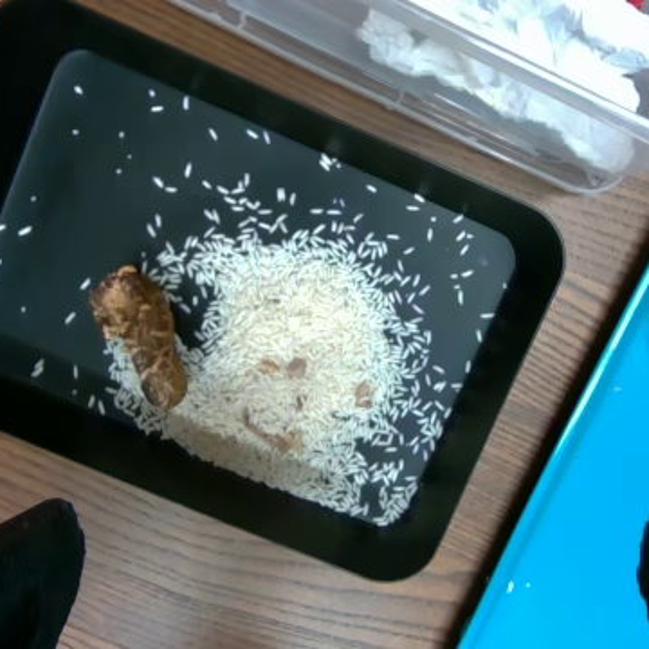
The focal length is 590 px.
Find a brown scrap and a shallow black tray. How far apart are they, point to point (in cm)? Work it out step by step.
Brown scrap: pixel (128, 300), depth: about 26.9 cm
Shallow black tray: pixel (40, 29), depth: about 26.0 cm
Gap in the image plane: about 12.6 cm
Depth gap = 26.9 - 26.0 = 0.9 cm
Distance = sqrt(gap in the image plane^2 + depth gap^2) = sqrt(12.6^2 + 0.9^2) = 12.6 cm
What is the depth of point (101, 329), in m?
0.293
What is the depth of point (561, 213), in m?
0.298
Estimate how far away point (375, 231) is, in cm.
29.2
